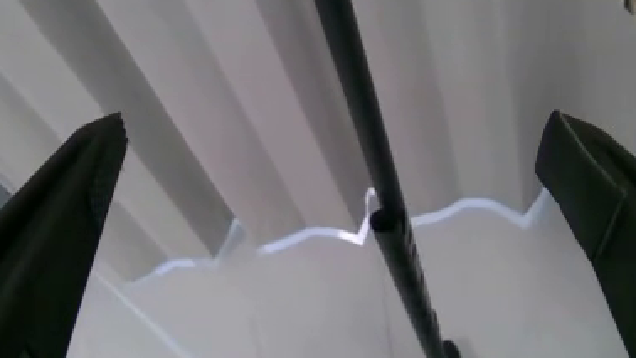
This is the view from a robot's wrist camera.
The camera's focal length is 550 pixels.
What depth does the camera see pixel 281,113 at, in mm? Estimated at 1010 millimetres.
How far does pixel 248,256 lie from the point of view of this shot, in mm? Roughly 1327 millimetres from the viewpoint.
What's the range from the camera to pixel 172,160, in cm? Around 111.3 centimetres.
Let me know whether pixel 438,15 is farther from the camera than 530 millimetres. Yes
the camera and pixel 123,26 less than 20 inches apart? No
